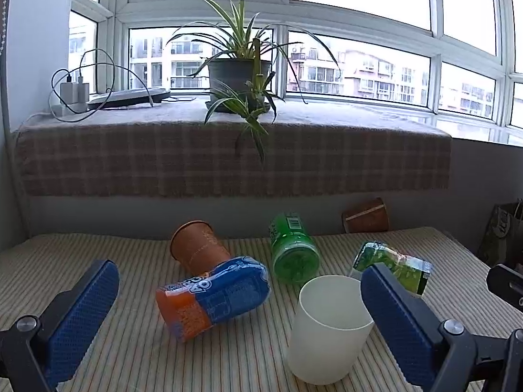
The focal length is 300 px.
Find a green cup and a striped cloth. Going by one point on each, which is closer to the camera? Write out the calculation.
Green cup: pixel (295, 262), depth ≈ 37.3 cm
Striped cloth: pixel (141, 391), depth ≈ 21.8 cm
Depths: 21.8 < 37.3
Closer to the camera: striped cloth
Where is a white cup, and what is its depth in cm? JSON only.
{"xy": [340, 335], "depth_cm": 20.2}
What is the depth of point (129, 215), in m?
0.518
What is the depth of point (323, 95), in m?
1.269
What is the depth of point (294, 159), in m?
0.512
